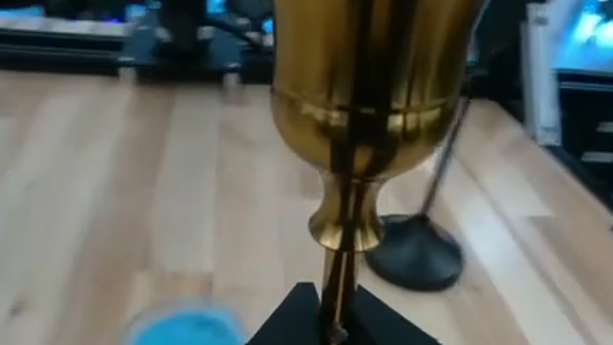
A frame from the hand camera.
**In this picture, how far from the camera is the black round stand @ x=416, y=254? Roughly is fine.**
roughly 12 inches

